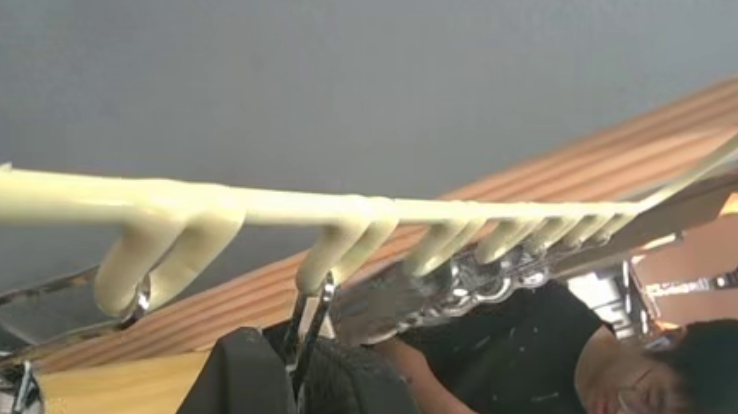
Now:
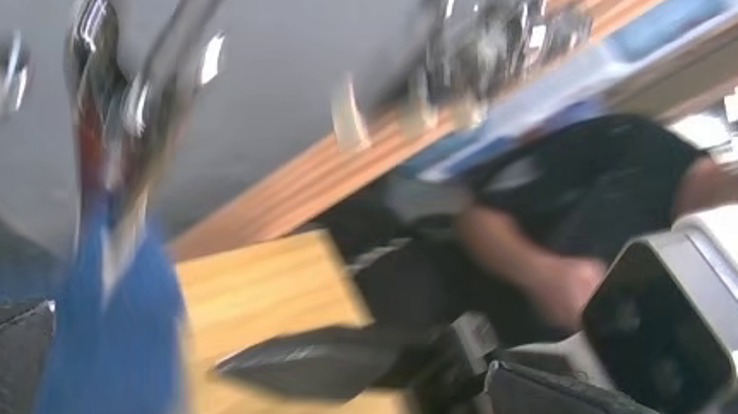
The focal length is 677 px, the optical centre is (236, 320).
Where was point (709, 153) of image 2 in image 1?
[609, 325]
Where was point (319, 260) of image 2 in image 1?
hidden
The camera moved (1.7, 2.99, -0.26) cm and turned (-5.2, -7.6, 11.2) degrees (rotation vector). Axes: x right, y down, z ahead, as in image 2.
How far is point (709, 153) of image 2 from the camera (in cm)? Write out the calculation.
Same point in image 1: (609, 325)
Lens distortion: too large to triangulate
Estimated depth ≈ 92.0 cm
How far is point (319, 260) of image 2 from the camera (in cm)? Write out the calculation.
Same point in image 1: hidden, so can't triangulate
Estimated depth ≈ 58.9 cm
